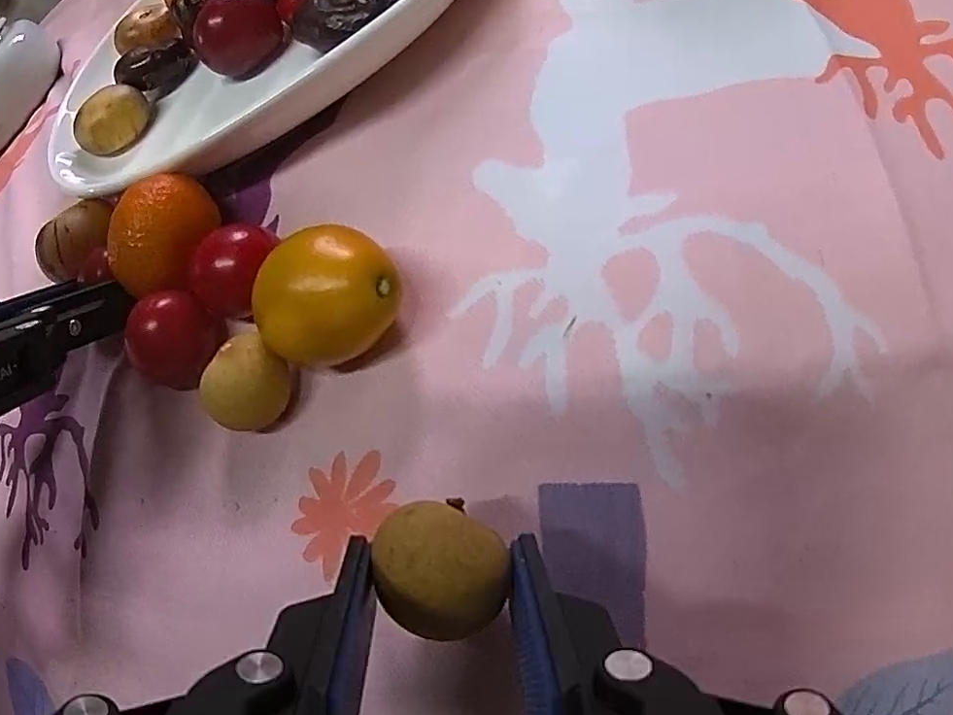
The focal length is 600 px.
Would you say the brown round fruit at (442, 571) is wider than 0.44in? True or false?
true
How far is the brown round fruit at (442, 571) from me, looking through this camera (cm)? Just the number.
10.7
